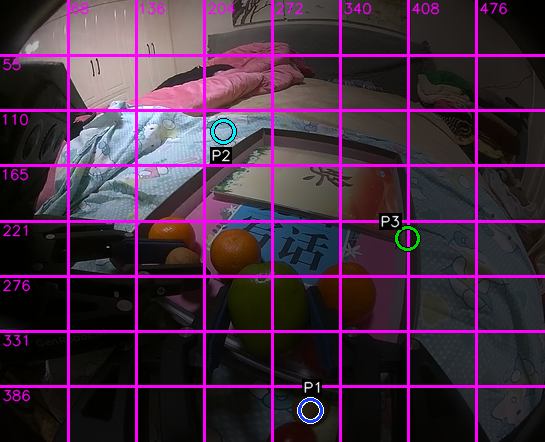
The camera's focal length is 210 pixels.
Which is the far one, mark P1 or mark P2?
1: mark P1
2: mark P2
2
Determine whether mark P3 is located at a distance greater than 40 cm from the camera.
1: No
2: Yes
1
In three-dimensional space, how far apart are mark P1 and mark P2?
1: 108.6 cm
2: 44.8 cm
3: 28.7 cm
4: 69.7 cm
2
